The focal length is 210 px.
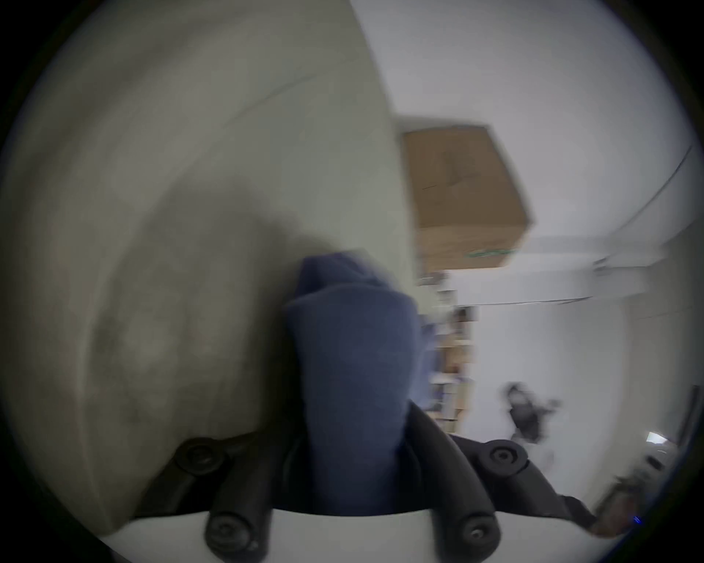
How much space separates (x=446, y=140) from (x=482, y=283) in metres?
2.670

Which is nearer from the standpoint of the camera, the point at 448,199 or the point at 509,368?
the point at 448,199

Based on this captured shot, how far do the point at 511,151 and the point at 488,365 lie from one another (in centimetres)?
285.2

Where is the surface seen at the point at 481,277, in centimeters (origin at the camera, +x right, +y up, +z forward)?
(201.9, 7.5, 286.0)

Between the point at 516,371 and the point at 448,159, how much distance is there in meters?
3.201

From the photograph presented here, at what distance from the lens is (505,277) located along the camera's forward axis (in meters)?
2.720

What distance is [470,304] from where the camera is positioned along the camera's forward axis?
2858mm

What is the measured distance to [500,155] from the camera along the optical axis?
675mm

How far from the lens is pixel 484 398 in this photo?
94.40 inches

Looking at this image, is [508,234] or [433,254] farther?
[433,254]

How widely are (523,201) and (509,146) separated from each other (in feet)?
1.751

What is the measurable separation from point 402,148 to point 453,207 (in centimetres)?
42.2

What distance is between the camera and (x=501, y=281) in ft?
8.977

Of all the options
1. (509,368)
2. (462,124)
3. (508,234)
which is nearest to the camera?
(508,234)

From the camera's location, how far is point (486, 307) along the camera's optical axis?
2766 millimetres

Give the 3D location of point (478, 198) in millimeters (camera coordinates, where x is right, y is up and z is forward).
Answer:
(494, 329, 676)

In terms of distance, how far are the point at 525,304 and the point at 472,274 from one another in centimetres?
103.6

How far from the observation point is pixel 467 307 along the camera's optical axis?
286.3cm

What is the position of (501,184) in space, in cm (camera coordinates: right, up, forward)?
(61.3, 40.4, 65.0)

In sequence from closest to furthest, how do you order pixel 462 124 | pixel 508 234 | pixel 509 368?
pixel 508 234 → pixel 462 124 → pixel 509 368

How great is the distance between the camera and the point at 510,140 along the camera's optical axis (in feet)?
2.456

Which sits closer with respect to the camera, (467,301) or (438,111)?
(438,111)

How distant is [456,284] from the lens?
2.967m
